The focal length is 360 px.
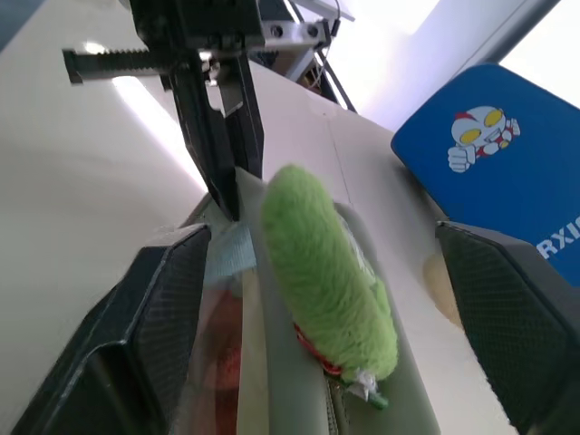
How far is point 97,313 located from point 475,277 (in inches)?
3.07

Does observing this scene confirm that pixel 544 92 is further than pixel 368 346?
Yes

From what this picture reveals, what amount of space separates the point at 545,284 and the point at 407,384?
0.051 m

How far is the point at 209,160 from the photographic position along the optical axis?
6.03 inches

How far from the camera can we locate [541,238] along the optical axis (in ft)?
1.288

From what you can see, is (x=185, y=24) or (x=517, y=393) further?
(x=185, y=24)

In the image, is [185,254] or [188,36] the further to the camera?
[188,36]

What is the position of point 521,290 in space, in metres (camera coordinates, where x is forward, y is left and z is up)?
(0.065, -0.043, -0.014)

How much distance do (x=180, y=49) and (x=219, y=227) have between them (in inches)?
3.04

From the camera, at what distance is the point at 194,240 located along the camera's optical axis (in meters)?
0.088

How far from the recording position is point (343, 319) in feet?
0.278

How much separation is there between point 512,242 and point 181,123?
0.431 ft

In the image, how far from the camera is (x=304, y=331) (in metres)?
0.087

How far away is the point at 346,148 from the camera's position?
561 millimetres

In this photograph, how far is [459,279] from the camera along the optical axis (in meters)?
0.088

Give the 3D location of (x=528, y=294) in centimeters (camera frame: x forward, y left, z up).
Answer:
(6.3, -4.3, -1.4)

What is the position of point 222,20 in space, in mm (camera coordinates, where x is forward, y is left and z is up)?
(148, 26, 81)

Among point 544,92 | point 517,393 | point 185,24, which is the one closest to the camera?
point 517,393

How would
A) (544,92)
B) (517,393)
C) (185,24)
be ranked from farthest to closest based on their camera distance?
(544,92) → (185,24) → (517,393)

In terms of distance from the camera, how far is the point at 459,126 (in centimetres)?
51.4

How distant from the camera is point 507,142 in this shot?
0.458 meters

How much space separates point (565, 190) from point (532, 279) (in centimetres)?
42.5

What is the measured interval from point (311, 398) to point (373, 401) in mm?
20
